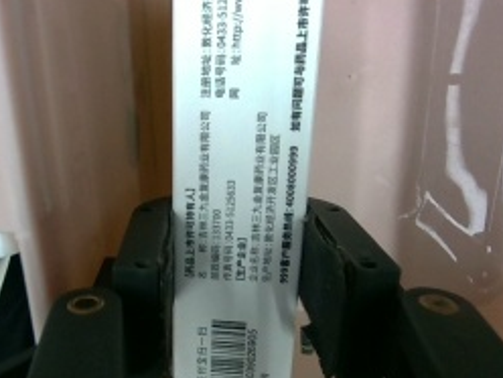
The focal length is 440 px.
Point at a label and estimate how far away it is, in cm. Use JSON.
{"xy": [246, 3], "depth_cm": 6.9}
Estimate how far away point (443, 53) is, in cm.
16.7
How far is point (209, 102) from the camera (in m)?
0.07
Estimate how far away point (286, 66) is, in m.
0.07
